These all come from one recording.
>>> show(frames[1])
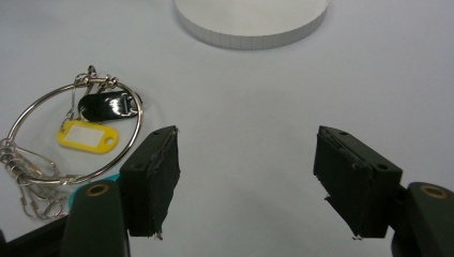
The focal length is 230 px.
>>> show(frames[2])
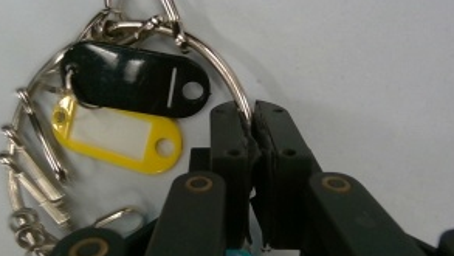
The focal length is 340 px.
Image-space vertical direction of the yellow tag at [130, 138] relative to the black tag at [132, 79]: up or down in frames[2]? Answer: down
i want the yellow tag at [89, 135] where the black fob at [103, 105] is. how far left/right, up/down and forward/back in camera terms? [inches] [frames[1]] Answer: right: 0.3, up: 0.9, forward: 0.2
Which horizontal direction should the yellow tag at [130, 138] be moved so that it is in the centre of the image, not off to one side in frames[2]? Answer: right
